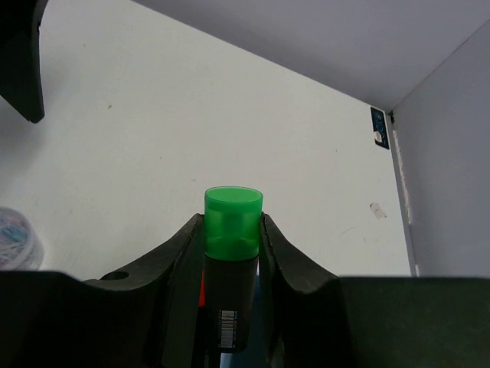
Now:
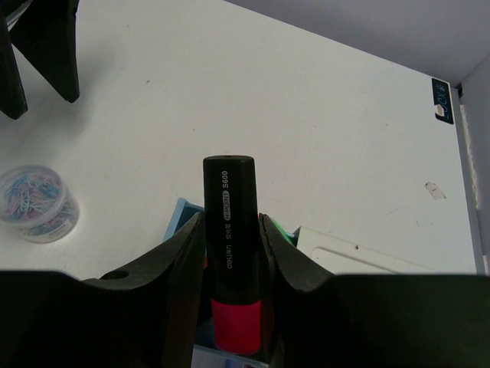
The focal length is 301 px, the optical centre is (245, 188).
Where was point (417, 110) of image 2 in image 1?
[360, 136]
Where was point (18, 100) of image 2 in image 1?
moved
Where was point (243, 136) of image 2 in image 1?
[209, 164]
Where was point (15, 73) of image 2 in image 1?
moved
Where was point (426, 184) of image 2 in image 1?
[370, 205]
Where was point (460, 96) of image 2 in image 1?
[392, 122]
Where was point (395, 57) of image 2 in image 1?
[339, 85]
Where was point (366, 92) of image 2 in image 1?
[317, 119]
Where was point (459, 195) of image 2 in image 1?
[396, 214]
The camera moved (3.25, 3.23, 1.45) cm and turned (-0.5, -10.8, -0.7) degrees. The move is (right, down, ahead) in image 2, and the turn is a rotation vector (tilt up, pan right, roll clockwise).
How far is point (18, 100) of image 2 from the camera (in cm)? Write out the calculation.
Same point in image 1: it moved, so can't triangulate
Depth ≈ 21.8 cm
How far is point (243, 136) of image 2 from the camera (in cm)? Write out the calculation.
Same point in image 1: (209, 164)
Lens distortion: small
Corrected for the turn = (209, 164) rotated by (0.5, 10.8, 0.7) degrees = (266, 161)
Disparity in y = 161 - 136 = 25 px
Pixels from centre = 161 - 188 = -27 px
Depth = (focal length * move down - pixels from centre * move ahead) / disparity = (301 * 3.23 - (-27) * 1.45) / 25 = (972.23 - (-39.15)) / 25 = 1011.38 / 25 = 40.5 cm
